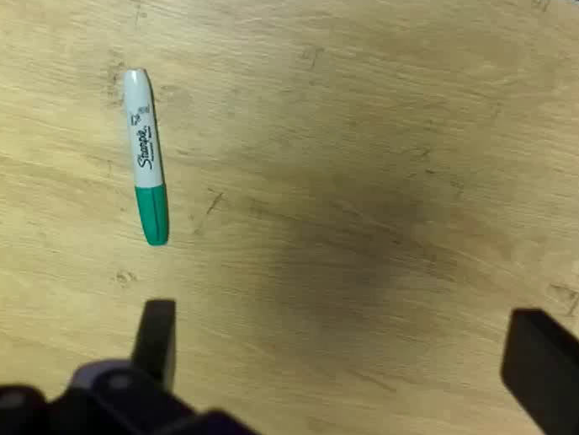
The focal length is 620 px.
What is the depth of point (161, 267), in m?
0.525
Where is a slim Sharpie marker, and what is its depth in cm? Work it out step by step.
Location: (150, 189)
Endpoints: (134, 70), (157, 245)
Apparent span = √((157 − 134)² + (245 − 70)²) = 177 px
True span ≈ 13.7 cm
Depth = focal length × true span / apparent span = 620 × 13.7 / 177 = 48.0 cm
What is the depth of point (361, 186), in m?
0.470
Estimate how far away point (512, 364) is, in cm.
15.8
